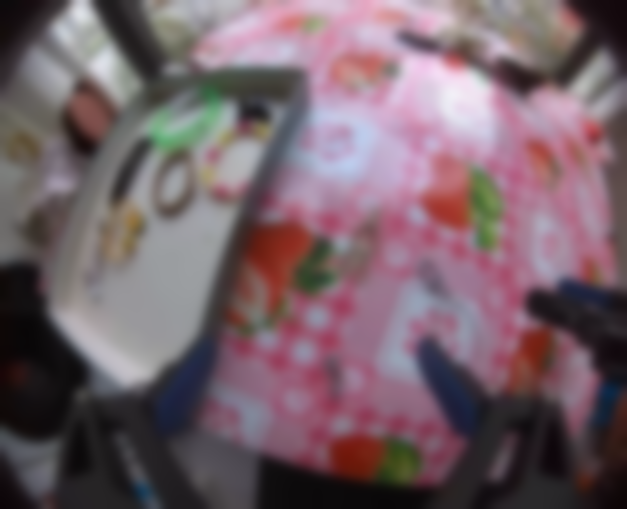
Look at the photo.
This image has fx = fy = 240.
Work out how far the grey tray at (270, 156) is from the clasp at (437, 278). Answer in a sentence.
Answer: The distance is about 149mm.
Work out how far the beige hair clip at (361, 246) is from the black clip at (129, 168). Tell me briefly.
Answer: Best guess: 235mm.
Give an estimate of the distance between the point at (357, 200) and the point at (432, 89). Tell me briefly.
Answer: Roughly 187mm in a straight line.
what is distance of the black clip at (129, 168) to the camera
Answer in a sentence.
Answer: The black clip at (129, 168) sits about 175mm away.
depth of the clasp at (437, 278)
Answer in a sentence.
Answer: The camera is 161mm from the clasp at (437, 278).
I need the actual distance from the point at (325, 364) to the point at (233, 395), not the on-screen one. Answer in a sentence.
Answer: It's about 74mm.
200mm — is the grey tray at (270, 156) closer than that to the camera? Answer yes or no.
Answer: Yes.
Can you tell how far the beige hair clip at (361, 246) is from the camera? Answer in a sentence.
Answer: I'd say 165mm.
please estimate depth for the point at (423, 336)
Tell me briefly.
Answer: 159mm or so.
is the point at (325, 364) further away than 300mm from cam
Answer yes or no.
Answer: No.
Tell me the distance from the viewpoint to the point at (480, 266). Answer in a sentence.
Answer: The camera is 165mm from the point at (480, 266).
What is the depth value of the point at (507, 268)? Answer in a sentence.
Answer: The camera is 164mm from the point at (507, 268).
